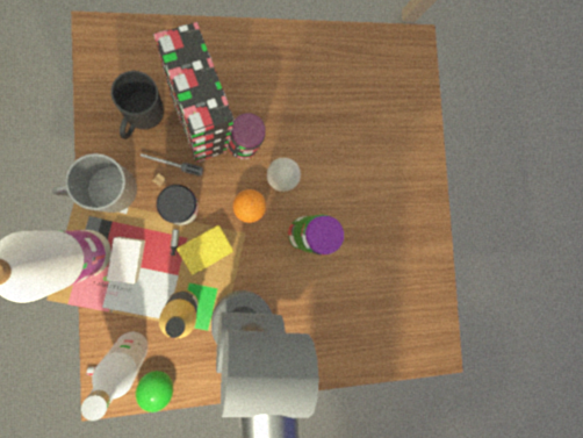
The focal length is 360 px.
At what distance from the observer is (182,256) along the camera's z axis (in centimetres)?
65.9

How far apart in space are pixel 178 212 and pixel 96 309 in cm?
26.7

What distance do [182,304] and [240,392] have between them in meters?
0.24

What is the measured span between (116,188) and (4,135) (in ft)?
3.04

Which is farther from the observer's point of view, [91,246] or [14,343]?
[14,343]

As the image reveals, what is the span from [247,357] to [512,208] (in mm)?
1674

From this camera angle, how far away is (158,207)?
569 millimetres

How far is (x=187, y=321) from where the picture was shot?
0.56 metres

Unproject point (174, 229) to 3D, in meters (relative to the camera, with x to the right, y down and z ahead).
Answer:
(-0.228, 0.020, 0.682)

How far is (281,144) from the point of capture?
745 mm

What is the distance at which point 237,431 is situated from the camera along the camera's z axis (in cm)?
138.1

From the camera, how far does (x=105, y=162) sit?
2.015ft

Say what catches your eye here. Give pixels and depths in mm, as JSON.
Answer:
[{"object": "screwdriver", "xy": [184, 167], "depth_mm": 680}, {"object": "sponge", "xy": [204, 250], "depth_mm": 668}, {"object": "box", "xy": [126, 259], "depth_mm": 628}, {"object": "ball", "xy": [283, 174], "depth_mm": 677}]

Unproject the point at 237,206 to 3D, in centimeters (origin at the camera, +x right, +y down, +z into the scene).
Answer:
(-10.3, -2.4, 67.1)

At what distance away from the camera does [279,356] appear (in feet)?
1.30

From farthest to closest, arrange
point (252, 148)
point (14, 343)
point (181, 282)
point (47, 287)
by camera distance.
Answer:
1. point (14, 343)
2. point (181, 282)
3. point (252, 148)
4. point (47, 287)

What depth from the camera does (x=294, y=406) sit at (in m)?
0.39

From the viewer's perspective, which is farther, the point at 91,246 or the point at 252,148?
the point at 252,148
